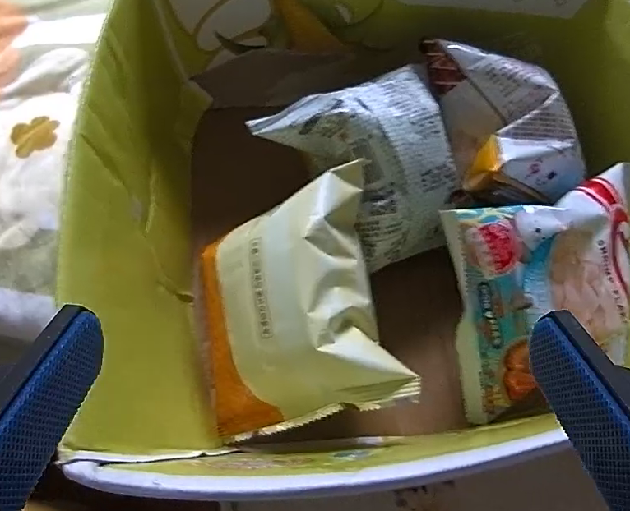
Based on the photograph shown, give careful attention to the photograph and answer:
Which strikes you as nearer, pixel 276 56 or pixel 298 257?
pixel 298 257

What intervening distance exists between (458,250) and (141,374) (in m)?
0.144

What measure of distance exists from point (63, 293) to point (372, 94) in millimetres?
173

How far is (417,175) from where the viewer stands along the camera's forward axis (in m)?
0.238

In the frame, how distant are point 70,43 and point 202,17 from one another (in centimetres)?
43.8

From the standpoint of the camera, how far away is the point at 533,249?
21.8cm

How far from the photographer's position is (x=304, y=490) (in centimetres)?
12.7

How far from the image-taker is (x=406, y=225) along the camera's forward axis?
245mm

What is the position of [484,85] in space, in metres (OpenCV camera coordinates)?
(0.094, -0.091, 0.257)

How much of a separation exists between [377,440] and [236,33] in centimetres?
24.3

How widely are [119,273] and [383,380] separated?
0.114 metres

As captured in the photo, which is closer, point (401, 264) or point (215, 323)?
point (215, 323)

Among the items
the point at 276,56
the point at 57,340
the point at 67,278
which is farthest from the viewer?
the point at 276,56

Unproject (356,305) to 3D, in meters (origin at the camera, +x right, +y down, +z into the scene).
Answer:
(0.017, 0.021, 0.213)

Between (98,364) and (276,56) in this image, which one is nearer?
(98,364)

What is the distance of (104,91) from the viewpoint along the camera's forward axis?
0.652 feet

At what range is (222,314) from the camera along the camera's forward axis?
0.718ft

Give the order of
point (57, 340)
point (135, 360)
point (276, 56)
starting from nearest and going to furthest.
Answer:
point (57, 340), point (135, 360), point (276, 56)

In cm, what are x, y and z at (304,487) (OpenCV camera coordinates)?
(-0.3, 6.3, 12.7)

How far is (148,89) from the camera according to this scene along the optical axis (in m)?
0.252

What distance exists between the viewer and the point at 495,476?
0.253 metres

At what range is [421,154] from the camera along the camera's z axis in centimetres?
23.8

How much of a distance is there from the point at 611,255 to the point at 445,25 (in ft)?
0.569
